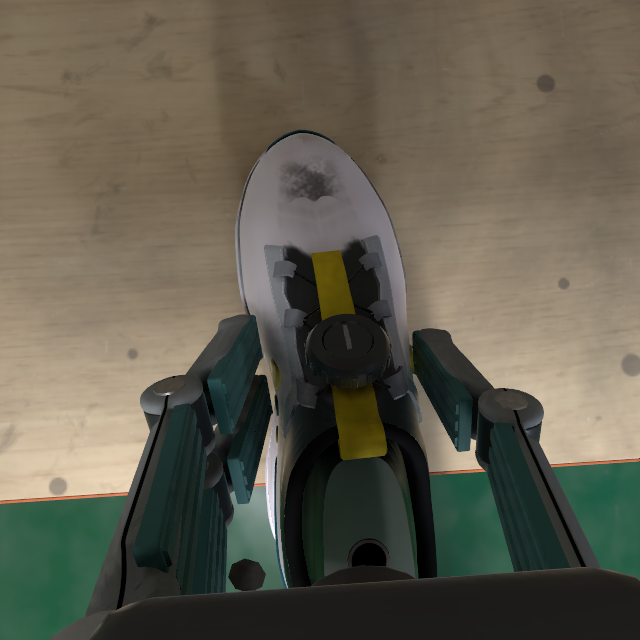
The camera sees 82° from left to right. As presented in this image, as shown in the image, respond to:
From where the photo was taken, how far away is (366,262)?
0.447ft

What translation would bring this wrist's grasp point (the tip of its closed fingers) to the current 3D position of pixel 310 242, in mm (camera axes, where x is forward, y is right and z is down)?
(13, -11, -52)

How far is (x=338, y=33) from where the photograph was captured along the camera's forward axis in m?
0.236

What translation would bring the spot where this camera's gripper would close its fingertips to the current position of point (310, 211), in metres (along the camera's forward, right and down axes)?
(0.020, -0.011, -0.066)

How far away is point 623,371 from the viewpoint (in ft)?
0.756

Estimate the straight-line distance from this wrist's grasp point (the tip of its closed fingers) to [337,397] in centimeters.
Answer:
3.4

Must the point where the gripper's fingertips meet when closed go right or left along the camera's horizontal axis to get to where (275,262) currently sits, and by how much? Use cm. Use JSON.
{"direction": "left", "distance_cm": 2.4}

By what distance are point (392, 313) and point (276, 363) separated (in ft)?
0.147

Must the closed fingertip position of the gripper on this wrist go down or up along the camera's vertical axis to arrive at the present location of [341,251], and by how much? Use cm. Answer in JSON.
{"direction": "up", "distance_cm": 4.8}

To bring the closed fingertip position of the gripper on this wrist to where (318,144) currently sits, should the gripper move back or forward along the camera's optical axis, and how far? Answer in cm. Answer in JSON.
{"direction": "forward", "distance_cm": 3.3}

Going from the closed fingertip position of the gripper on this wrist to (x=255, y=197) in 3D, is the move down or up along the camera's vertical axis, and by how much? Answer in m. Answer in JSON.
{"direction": "up", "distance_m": 0.076}

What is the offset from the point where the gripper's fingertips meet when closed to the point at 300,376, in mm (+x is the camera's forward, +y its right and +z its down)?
(-22, -13, -5)

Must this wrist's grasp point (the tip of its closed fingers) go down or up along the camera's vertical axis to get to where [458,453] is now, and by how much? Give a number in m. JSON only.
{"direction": "down", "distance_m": 0.060}

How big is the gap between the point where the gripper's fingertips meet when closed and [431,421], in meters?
0.118

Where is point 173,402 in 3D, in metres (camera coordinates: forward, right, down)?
(0.086, -0.034, 0.019)

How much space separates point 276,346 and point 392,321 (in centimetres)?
4.2

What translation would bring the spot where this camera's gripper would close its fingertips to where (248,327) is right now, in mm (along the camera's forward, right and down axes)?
(-2, -32, -19)

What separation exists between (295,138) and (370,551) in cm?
16.3

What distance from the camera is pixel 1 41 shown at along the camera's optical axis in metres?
0.227

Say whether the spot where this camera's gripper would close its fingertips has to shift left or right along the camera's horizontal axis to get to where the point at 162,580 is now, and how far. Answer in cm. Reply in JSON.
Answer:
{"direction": "left", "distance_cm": 3.0}
